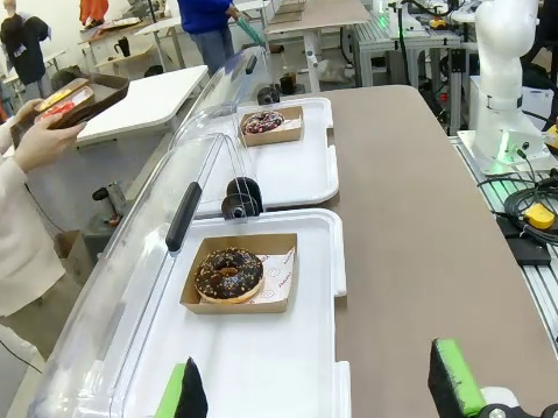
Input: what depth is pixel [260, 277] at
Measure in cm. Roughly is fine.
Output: 54
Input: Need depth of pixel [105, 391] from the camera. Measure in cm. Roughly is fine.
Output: 26
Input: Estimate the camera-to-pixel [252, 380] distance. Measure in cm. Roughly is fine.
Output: 44
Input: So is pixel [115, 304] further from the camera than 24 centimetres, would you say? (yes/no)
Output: yes
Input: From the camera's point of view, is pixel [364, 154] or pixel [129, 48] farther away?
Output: pixel [129, 48]
